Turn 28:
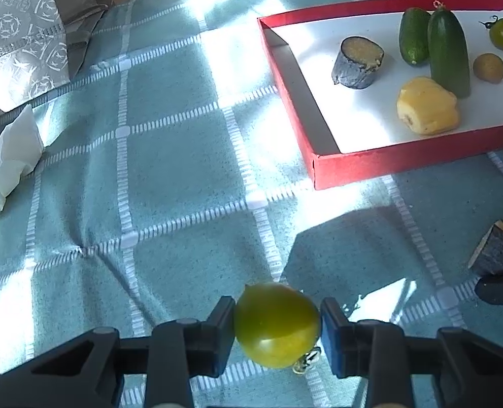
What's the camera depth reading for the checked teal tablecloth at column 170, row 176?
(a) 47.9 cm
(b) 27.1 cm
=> (b)
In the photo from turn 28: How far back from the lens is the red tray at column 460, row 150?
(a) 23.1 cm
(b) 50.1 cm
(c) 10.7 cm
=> (a)
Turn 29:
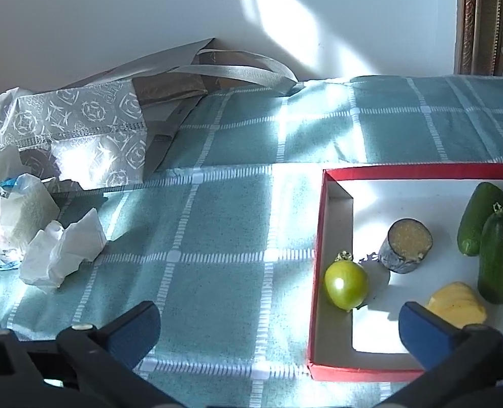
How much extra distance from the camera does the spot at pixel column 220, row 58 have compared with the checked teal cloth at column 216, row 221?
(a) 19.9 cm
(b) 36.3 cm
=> (a)
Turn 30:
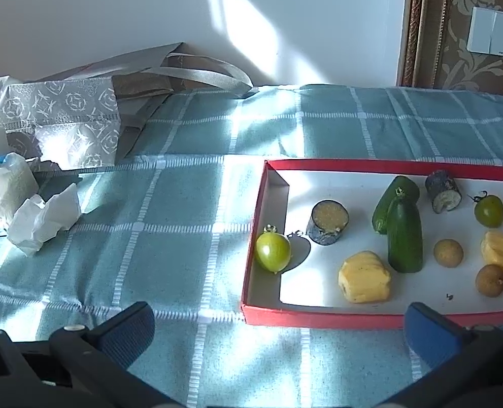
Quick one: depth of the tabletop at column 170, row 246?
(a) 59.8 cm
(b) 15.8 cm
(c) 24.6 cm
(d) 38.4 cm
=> (d)
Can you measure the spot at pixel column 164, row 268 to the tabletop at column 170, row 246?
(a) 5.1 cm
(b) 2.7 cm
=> (b)
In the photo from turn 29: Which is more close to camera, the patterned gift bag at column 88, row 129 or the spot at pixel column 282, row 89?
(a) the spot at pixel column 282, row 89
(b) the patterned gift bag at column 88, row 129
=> (b)
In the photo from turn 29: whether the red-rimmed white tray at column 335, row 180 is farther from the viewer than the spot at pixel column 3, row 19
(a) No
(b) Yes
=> (a)
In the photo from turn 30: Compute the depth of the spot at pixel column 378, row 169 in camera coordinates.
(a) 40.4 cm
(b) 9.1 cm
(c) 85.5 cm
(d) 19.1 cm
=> (a)
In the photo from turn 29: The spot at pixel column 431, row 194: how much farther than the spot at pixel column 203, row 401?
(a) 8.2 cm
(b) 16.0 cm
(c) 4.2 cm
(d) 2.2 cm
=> (a)
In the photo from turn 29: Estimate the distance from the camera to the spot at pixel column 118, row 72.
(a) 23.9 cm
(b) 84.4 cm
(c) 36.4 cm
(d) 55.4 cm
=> (d)
